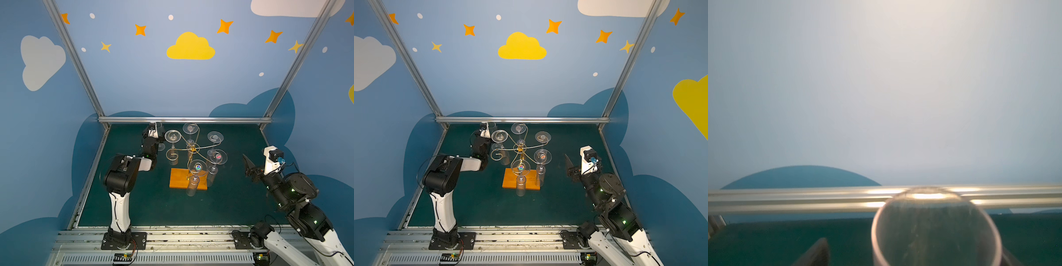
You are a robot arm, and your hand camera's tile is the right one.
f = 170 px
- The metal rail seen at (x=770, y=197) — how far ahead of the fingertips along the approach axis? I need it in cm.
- 16.8 centimeters
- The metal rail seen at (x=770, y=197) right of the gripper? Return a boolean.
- false
